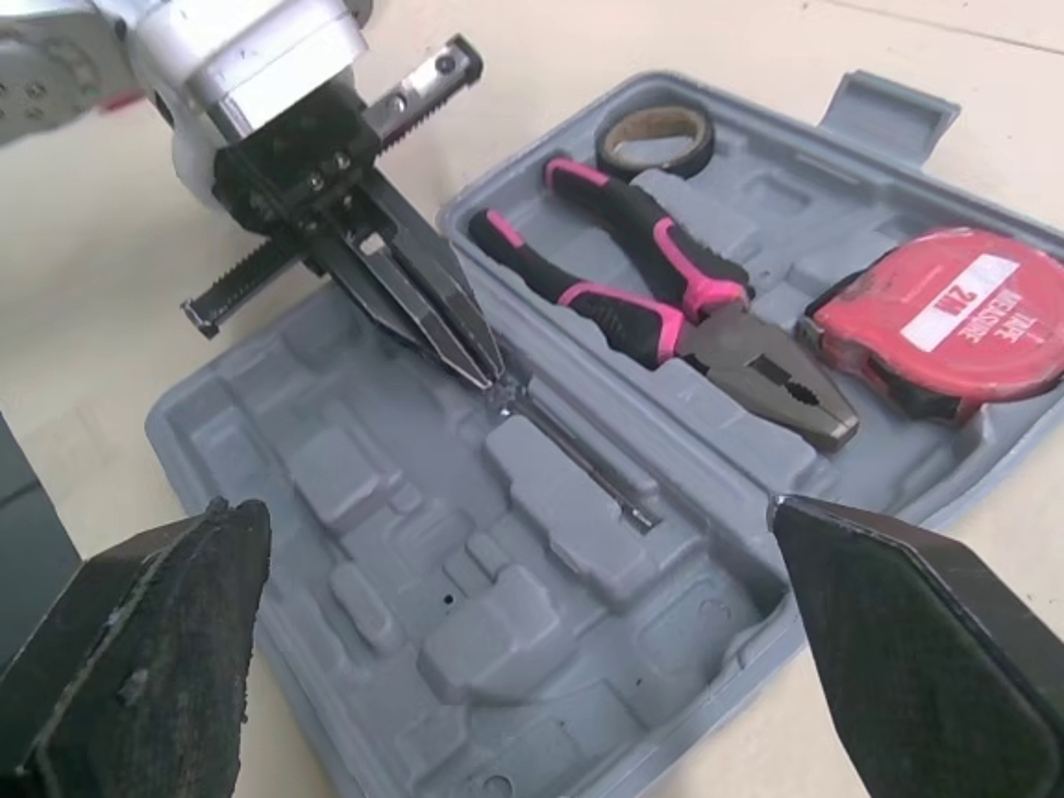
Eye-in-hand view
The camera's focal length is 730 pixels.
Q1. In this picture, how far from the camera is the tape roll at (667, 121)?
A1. That's 29.6 centimeters.

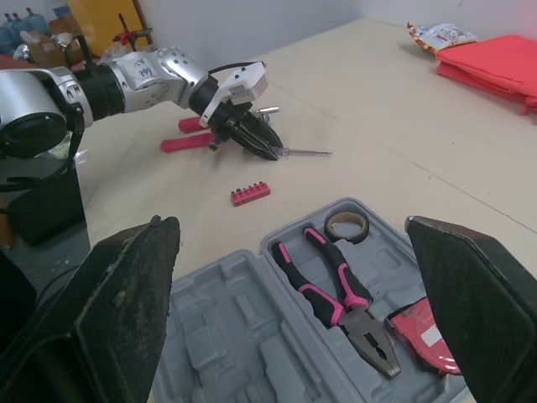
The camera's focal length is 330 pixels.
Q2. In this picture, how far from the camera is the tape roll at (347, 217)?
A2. That's 34.7 centimeters.

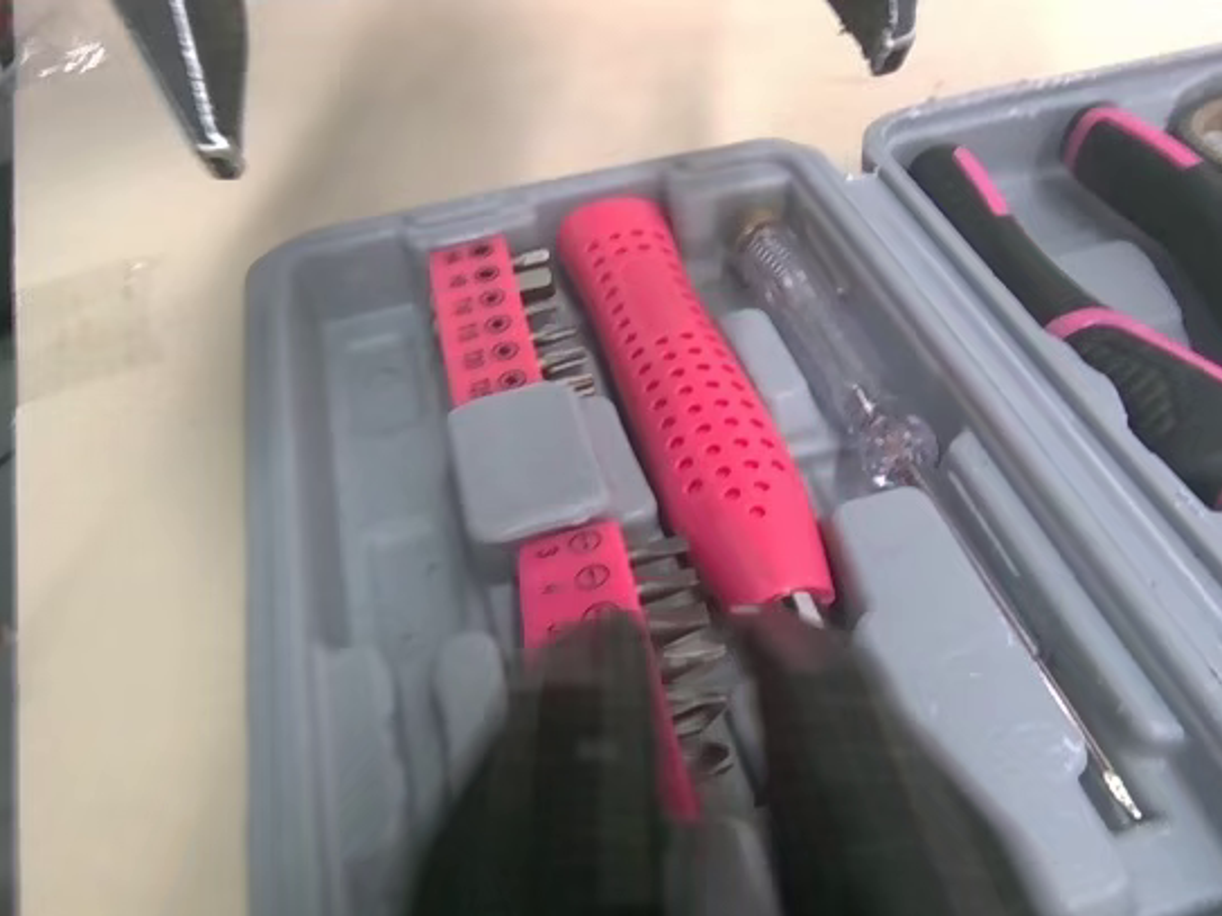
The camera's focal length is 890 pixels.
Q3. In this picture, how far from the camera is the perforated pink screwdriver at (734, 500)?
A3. That's 13.4 centimeters.

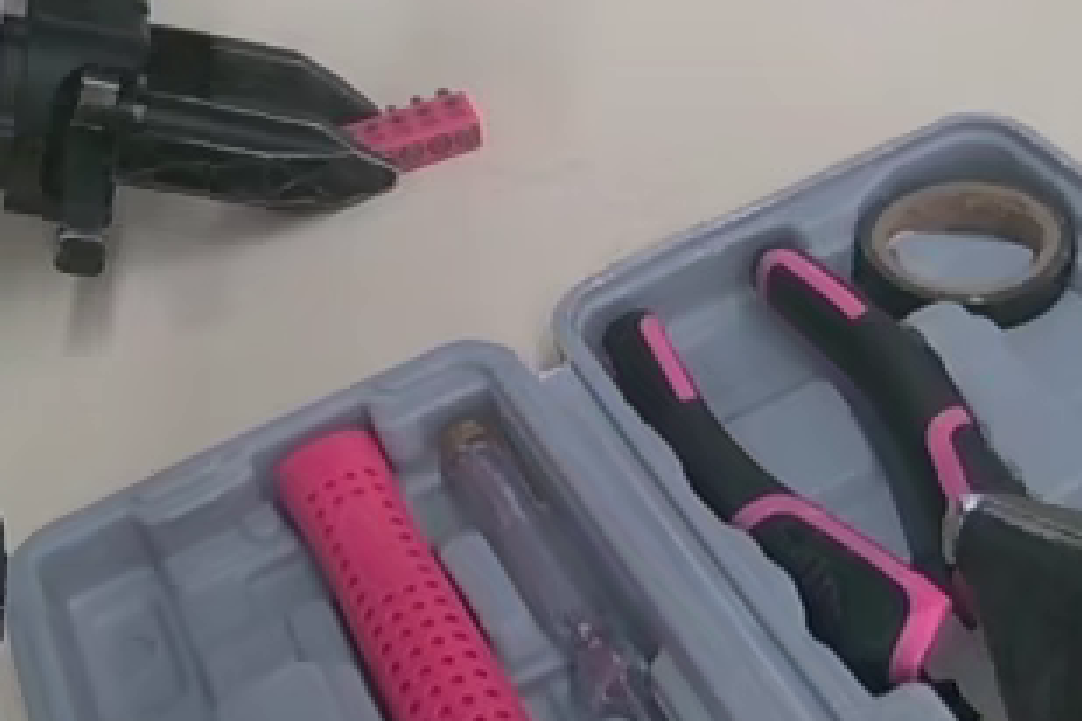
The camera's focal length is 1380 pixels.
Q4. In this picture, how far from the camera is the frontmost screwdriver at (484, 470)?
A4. That's 28.8 centimeters.

